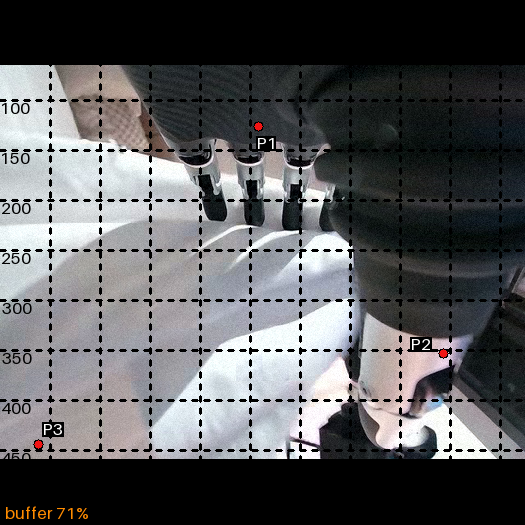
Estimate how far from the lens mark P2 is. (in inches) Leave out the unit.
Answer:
2.4
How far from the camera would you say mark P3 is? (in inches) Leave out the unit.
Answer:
4.1
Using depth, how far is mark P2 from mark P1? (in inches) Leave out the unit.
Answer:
3.0
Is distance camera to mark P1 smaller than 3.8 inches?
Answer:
Yes
